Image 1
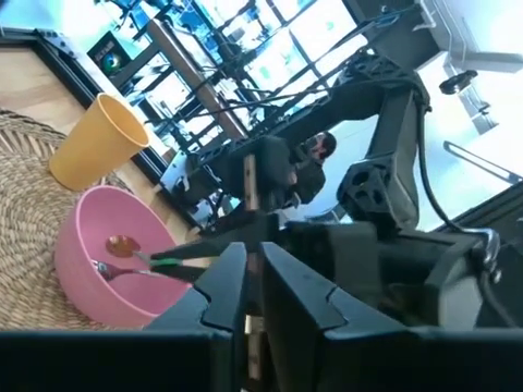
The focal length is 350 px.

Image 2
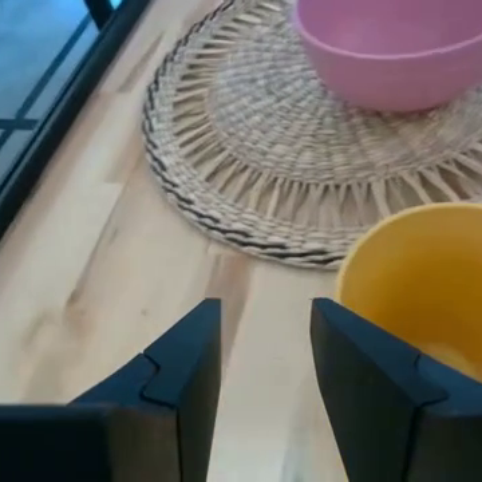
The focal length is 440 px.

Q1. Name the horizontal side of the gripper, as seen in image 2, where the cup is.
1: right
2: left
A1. 1

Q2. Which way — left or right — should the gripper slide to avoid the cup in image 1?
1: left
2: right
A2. 2

